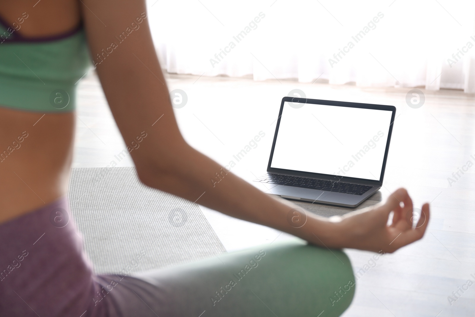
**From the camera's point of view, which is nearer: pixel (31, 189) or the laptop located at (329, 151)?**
The nearer one is pixel (31, 189).

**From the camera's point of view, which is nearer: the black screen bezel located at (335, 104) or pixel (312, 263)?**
The nearer one is pixel (312, 263).

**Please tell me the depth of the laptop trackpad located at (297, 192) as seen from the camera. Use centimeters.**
The laptop trackpad located at (297, 192) sits about 183.1cm away.

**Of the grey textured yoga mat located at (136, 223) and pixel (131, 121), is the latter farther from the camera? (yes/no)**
No

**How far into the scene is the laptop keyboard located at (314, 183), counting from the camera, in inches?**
The depth is 74.5in.

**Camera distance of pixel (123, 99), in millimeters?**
Close to 1151mm.

